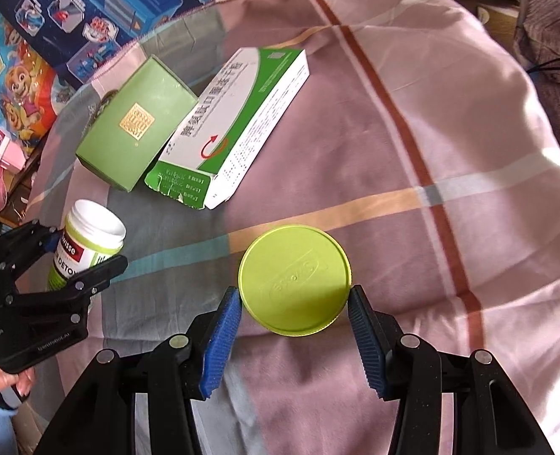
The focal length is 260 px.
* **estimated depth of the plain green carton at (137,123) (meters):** 0.17
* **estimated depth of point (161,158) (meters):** 0.19
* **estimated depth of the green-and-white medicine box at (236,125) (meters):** 0.17
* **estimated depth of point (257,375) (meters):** 0.14
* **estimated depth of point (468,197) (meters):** 0.13
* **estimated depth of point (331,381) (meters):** 0.13
